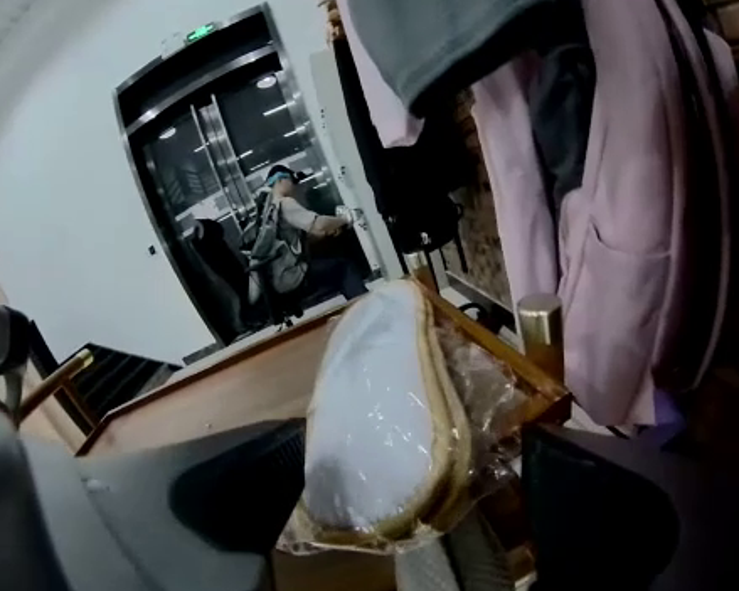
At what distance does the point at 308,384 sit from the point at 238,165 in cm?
307.5

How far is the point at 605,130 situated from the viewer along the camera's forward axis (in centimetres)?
11.9

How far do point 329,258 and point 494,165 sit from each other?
1741mm

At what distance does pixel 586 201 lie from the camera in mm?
169

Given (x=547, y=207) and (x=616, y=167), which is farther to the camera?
(x=547, y=207)

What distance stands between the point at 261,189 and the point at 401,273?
48.38 inches

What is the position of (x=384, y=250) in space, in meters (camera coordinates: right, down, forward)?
(0.104, -0.327, 1.806)

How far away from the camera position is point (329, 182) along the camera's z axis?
8.891 feet

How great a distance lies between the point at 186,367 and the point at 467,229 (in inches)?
141.73

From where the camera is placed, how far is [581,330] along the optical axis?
18.1cm

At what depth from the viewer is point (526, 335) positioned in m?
0.12

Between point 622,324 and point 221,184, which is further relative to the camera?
point 221,184

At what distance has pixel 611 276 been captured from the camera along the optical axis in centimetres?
12.9

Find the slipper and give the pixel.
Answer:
[377, 413]

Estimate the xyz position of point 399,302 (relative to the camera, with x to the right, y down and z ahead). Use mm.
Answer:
(27, 6, 225)

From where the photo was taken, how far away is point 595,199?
15.1 centimetres

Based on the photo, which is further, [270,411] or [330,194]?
[330,194]

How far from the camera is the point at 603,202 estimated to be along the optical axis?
0.14 meters
